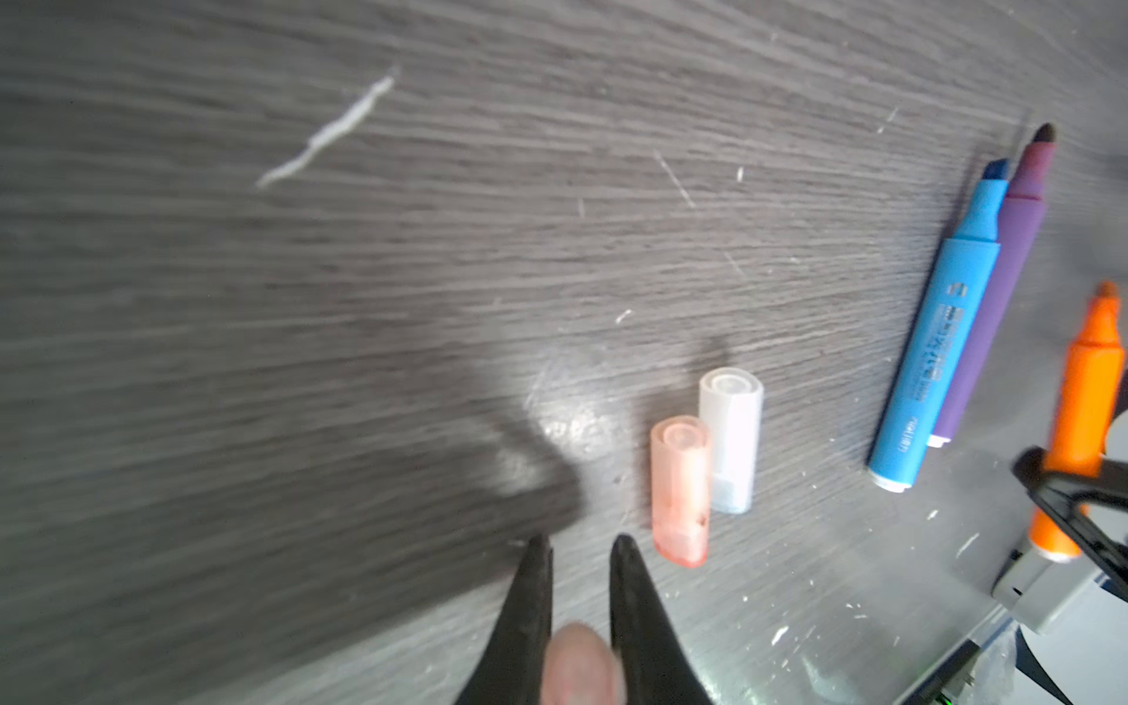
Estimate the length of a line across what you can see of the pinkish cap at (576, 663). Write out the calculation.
Real size ≈ 1.2 cm
Edge pixels: (544, 663), (621, 663)
Apparent size = 621 − 544 = 77 px
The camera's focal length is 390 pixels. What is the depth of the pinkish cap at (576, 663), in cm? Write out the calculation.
Distance = focal length × real size ÷ apparent size = 390 × 1.2 ÷ 77 = 6.1 cm
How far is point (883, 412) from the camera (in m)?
0.167
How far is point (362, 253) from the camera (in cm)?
6.3
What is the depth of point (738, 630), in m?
0.163
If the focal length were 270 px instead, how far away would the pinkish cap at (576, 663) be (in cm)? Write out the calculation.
Distance = focal length × real size ÷ apparent size = 270 × 1.2 ÷ 77 = 4.2 cm
